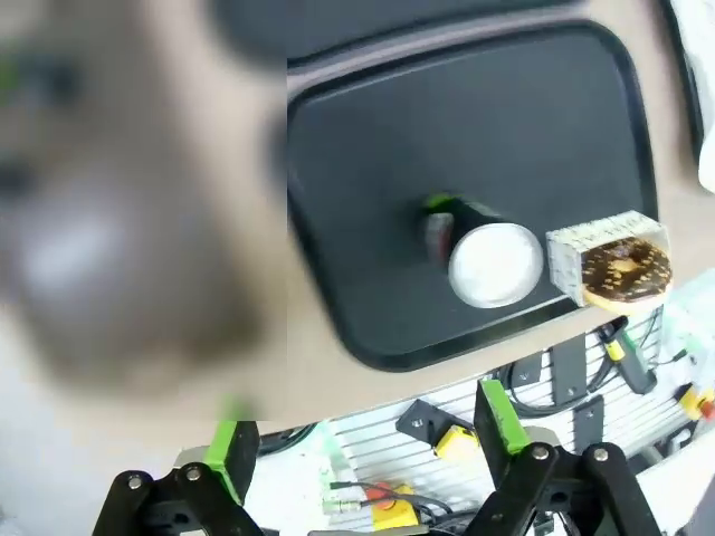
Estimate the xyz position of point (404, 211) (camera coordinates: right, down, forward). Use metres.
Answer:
(0.040, -0.051, 0.328)

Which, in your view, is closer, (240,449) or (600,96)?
(240,449)

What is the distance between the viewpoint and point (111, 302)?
1.141ft

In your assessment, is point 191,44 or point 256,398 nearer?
point 191,44

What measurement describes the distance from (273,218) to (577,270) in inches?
10.06

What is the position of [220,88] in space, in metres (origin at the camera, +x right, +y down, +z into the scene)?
(-0.108, -0.146, 0.285)

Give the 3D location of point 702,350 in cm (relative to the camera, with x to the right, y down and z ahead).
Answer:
(60.2, 13.4, 51.0)

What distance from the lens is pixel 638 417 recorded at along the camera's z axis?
0.647m

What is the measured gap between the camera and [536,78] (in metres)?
0.289

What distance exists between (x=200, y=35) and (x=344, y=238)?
0.685 feet

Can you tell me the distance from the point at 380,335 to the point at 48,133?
0.372 metres

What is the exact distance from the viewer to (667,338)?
1.849 feet

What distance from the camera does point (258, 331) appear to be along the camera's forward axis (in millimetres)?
365

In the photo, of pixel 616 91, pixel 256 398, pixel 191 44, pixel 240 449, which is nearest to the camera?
pixel 240 449

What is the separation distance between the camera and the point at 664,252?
0.944ft

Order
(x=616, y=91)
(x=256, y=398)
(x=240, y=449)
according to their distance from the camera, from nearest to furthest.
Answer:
(x=240, y=449) < (x=616, y=91) < (x=256, y=398)

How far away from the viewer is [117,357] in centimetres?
37.2

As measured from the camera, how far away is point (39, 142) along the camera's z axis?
28.4cm

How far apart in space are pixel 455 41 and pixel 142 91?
257 mm

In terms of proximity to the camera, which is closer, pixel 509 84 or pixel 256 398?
pixel 509 84

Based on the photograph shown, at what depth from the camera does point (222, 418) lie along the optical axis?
40.9 cm

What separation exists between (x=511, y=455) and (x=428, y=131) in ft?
0.857

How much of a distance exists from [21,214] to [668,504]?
141.4 centimetres
